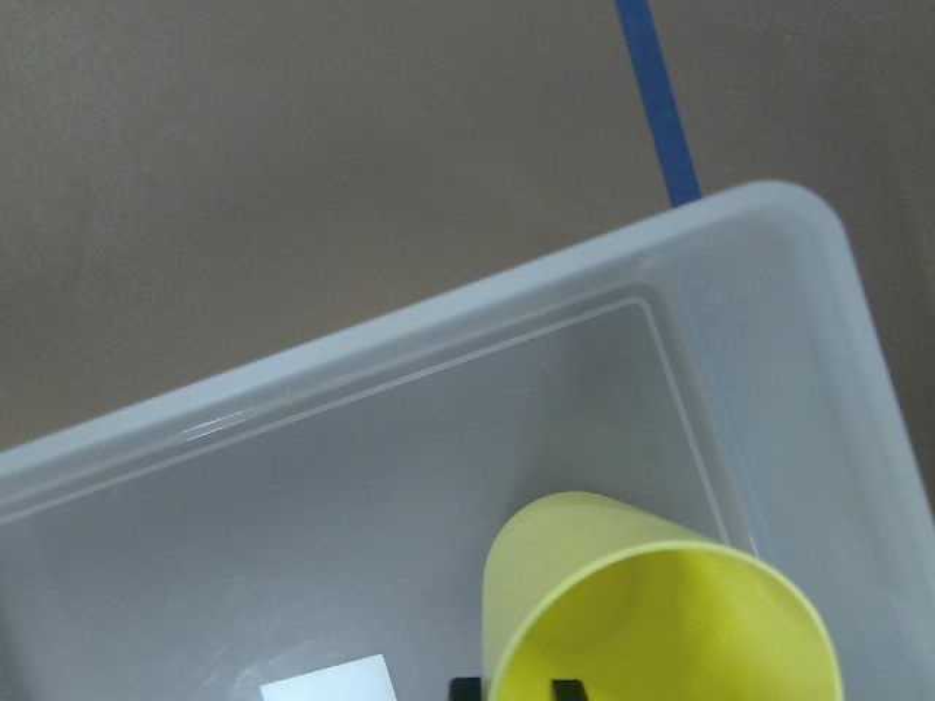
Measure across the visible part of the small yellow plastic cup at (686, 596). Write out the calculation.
Actual size ~ 8.7 cm
Endpoints: (482, 596), (805, 596)
Apparent size = 805 - 482 = 323 px
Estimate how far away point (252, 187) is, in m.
0.228
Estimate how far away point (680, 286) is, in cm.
22.0
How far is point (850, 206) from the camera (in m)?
0.217
